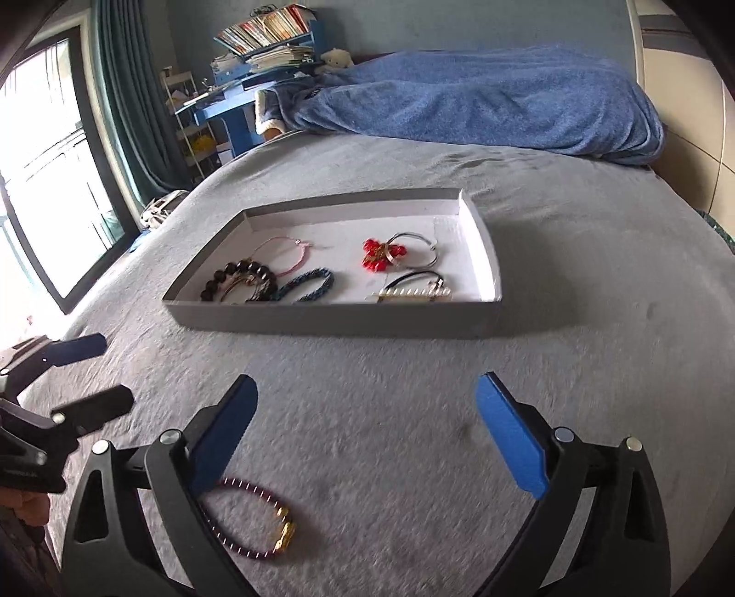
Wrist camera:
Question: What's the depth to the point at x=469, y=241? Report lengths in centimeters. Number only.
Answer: 27

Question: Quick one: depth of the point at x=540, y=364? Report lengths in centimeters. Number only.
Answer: 16

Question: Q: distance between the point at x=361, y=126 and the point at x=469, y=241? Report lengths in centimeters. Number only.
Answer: 72

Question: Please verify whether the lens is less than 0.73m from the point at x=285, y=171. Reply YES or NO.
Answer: YES

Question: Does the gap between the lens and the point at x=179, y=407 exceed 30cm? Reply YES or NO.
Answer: NO

